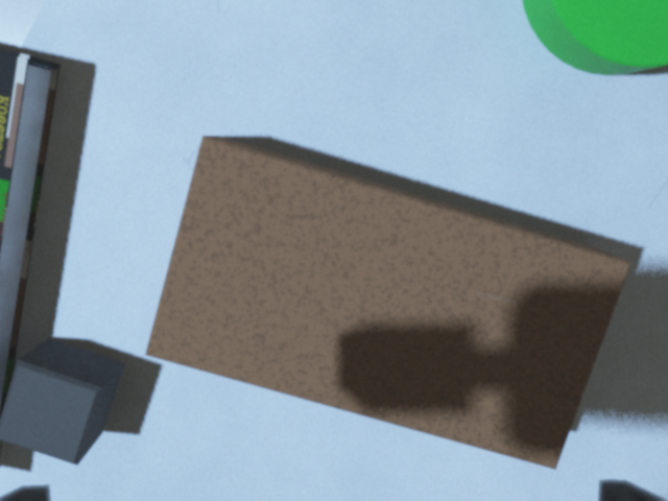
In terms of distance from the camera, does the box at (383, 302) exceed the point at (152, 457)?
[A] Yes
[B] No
B

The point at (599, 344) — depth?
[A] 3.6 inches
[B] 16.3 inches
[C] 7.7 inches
C

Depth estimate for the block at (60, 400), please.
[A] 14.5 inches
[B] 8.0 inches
B

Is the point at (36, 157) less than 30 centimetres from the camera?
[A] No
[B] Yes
B

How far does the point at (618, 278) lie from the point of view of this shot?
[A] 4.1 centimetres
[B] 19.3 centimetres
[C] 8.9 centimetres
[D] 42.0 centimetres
B

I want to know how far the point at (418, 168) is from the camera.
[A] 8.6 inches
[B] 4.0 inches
A

